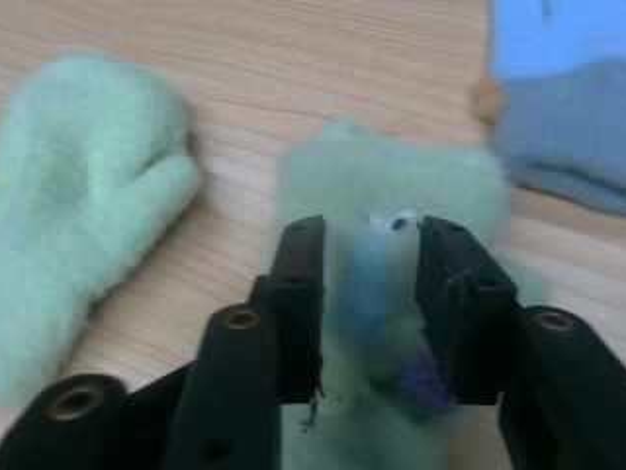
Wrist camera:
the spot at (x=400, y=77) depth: 0.170 meters
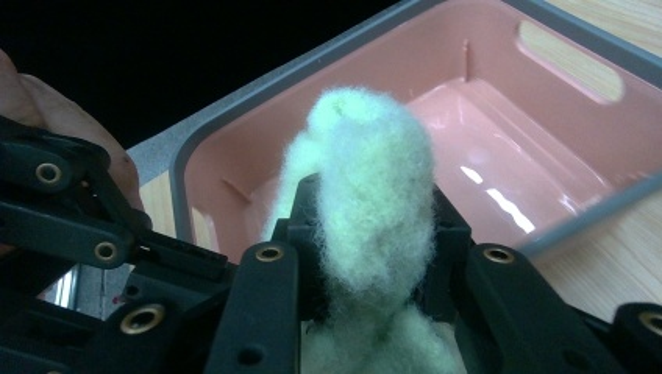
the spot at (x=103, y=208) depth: 0.088 meters
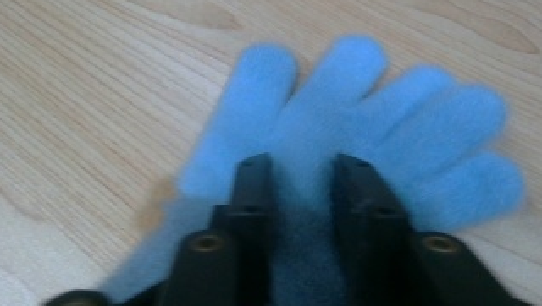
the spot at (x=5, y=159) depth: 0.117 meters
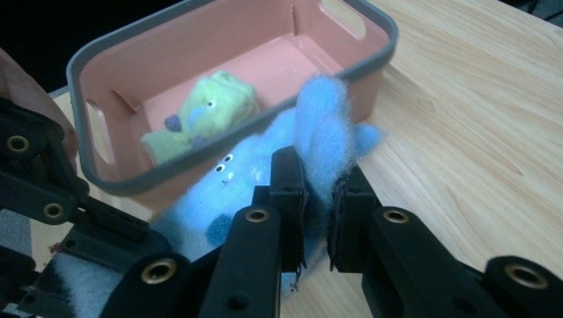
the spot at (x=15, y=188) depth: 0.091 meters
